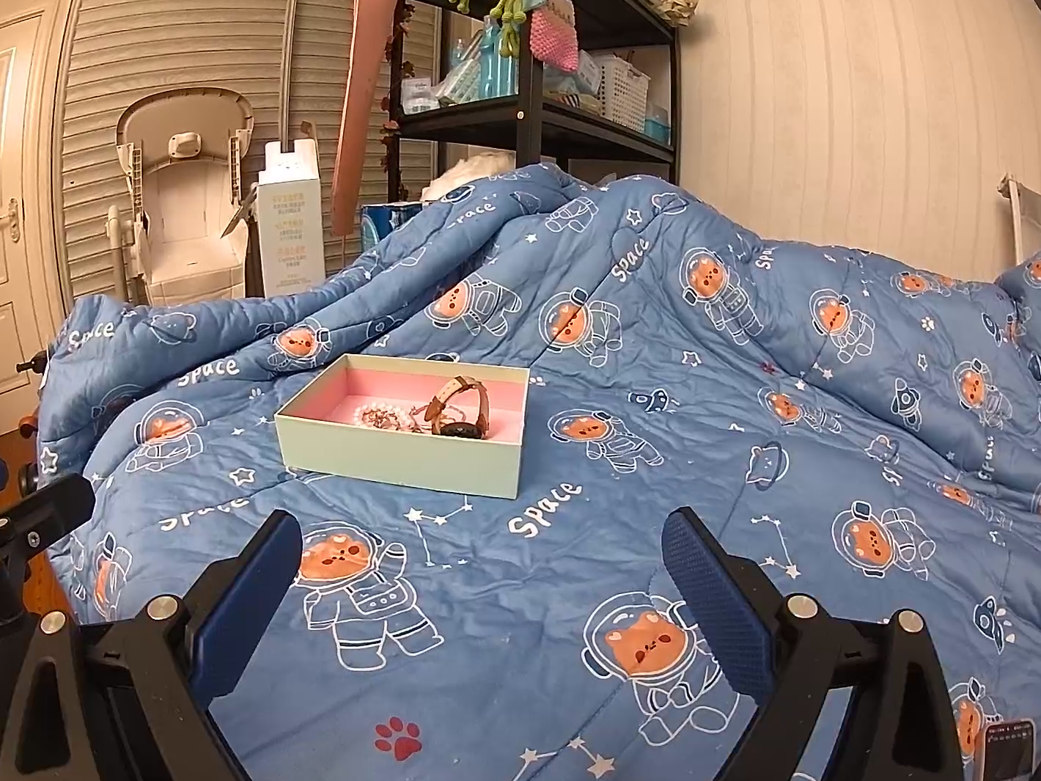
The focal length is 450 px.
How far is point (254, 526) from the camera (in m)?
0.280
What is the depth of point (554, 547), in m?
0.283
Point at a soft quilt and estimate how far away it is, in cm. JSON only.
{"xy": [471, 677], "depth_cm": 18.8}
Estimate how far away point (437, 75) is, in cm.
176.5
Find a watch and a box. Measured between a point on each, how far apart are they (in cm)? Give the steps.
Watch: at (482, 426), depth ~ 41.4 cm
Box: at (316, 433), depth ~ 33.6 cm
Gap across the image ~ 13.1 cm
Depth gap = 41.4 - 33.6 = 7.8 cm
Distance = sqrt(gap across the image**2 + depth gap**2) = sqrt(13.1**2 + 7.8**2) = 15.2 cm
